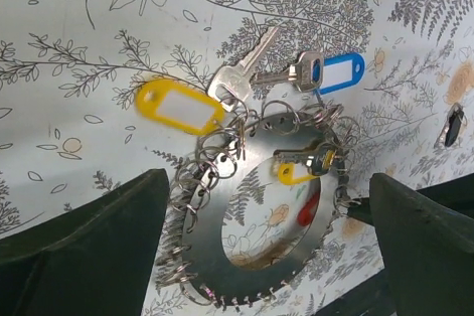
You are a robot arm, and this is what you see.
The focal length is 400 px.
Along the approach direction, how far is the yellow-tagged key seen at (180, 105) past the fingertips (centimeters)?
It's 5.2 cm.
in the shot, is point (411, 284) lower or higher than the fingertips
Point (411, 284) is lower in the shot.
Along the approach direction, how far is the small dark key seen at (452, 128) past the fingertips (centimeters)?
It's 19.2 cm.
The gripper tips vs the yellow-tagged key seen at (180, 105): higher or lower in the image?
In the image, the gripper tips appear lower than the yellow-tagged key seen at (180, 105).
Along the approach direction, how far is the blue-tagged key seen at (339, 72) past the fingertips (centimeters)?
It's 11.5 cm.
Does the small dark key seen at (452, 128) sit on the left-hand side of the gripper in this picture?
No.
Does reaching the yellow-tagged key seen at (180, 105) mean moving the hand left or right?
Left.
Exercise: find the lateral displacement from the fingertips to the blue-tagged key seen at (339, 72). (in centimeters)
About 4.6 cm to the right, I think.
